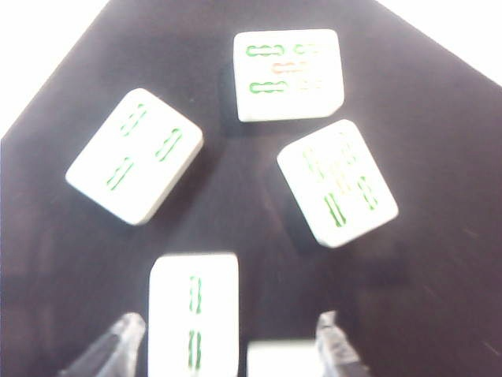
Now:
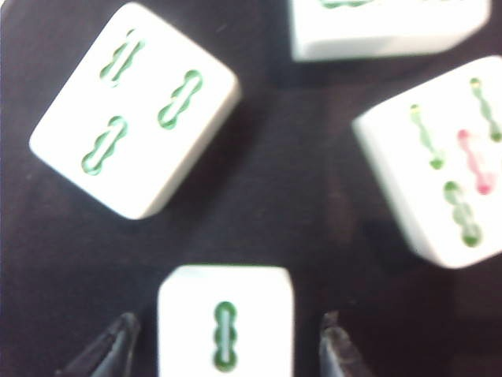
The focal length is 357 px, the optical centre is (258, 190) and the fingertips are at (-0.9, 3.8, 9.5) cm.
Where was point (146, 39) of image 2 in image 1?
[148, 110]
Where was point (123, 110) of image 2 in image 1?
[132, 151]
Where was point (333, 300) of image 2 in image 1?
[267, 278]
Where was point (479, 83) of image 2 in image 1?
[341, 134]
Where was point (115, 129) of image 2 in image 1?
[126, 166]
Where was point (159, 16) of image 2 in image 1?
[156, 96]
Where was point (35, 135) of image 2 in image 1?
[71, 169]
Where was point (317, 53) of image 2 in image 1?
[251, 117]
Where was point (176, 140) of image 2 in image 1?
[164, 171]
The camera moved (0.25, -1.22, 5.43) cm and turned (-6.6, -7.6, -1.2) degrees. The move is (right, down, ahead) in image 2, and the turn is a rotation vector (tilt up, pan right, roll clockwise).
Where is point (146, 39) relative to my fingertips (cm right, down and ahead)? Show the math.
Same point in image 1: (148, 110)
Lens distortion: small
Without the rotation = (148, 110) rotated by (6.6, 7.6, 1.2) degrees = (198, 67)
Disparity in x = 198 − 146 = 52 px
Pixels from centre = 198 − 258 = -60 px
Depth = (focal length × move right − pixels from centre × move ahead) ÷ disparity = (357 × 0.25 − (-60) × 5.43) ÷ 52 = (89.25 − (-325.8)) ÷ 52 = 415.05 ÷ 52 = 8.0 cm
Right of the camera = (x − centre x) × depth ÷ focal length = (146 − 258) × 8.0 ÷ 357 = -2.5 cm
Down from the camera = (y − centre y) × depth ÷ focal length = (39 − 190) × 8.0 ÷ 357 = -3.4 cm
Offset = (right, down, depth) − fingertips = (-2.5, -3.4, 8.0) − (-0.9, 3.8, 9.5) = (-1.6, -7.2, -1.5) cm
Between the fingers? no
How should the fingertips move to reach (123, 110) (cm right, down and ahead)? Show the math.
Same point in image 1: (132, 151)
Lens distortion: small
Without the rotation = (132, 151) rotated by (6.6, 7.6, 1.2) degrees = (183, 109)
Disparity in x = 183 − 123 = 60 px
Pixels from centre = 183 − 258 = -75 px
Depth = (focal length × move right − pixels from centre × move ahead) ÷ disparity = (357 × 0.25 − (-75) × 5.43) ÷ 60 = (89.25 − (-407.25)) ÷ 60 = 496.5 ÷ 60 = 8.3 cm
Right of the camera = (x − centre x) × depth ÷ focal length = (123 − 258) × 8.3 ÷ 357 = -3.1 cm
Down from the camera = (y − centre y) × depth ÷ focal length = (110 − 190) × 8.3 ÷ 357 = -1.9 cm
Offset = (right, down, depth) − fingertips = (-3.1, -1.9, 8.3) − (-0.9, 3.8, 9.5) = (-2.2, -5.7, -1.2) cm
Between the fingers? no
